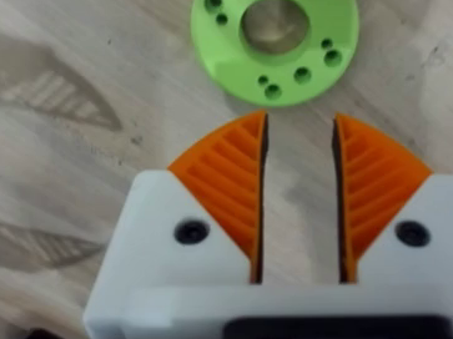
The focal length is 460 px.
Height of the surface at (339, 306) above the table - 7.6 inches
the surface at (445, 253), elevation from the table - 7.0 inches
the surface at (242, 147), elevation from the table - 4.9 inches
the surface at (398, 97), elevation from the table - 0.0 inches
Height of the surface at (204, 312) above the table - 7.6 inches
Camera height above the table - 9.9 inches
